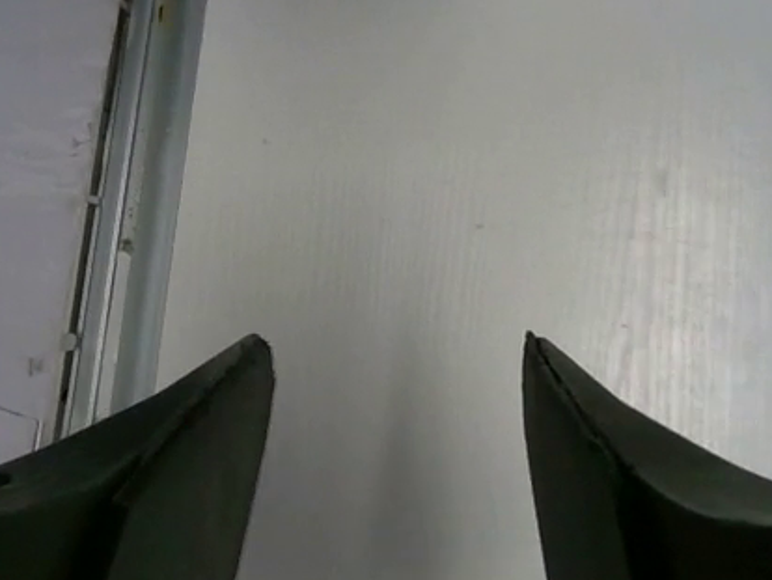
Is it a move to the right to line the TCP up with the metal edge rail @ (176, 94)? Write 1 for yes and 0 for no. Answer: 0
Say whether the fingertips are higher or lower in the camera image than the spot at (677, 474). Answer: Higher.
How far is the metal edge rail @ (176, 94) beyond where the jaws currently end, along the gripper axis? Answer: Approx. 0.190 m.
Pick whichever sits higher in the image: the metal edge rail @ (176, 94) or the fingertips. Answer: The metal edge rail @ (176, 94).
